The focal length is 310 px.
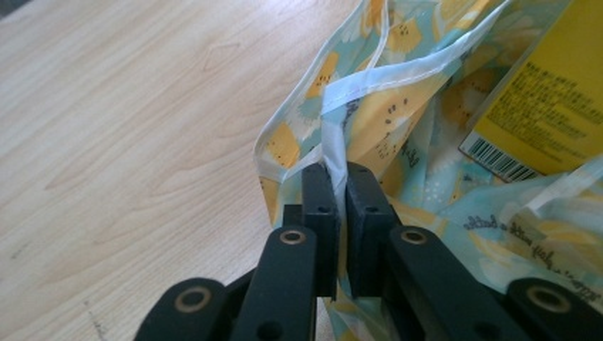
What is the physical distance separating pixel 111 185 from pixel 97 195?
0.033ft

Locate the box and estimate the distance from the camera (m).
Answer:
(548, 91), 0.106 m

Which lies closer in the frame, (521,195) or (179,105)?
(521,195)

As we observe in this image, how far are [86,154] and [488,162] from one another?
9.42 inches

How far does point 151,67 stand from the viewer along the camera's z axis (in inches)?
8.72

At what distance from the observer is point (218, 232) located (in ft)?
0.55

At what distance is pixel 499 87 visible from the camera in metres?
0.12

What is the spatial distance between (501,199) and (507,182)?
30mm

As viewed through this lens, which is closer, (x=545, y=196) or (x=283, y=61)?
(x=545, y=196)

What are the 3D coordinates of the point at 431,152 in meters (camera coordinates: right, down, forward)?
(0.071, -0.010, 0.168)

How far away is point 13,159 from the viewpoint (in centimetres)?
20.6

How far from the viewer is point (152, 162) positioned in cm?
19.1

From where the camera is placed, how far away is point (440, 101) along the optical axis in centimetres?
17.8

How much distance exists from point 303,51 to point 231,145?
0.267ft

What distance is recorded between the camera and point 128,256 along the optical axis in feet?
0.56

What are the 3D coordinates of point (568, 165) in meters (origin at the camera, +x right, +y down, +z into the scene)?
(0.106, -0.002, 0.121)

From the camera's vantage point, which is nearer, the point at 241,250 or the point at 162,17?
the point at 241,250

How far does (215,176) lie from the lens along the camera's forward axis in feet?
0.59
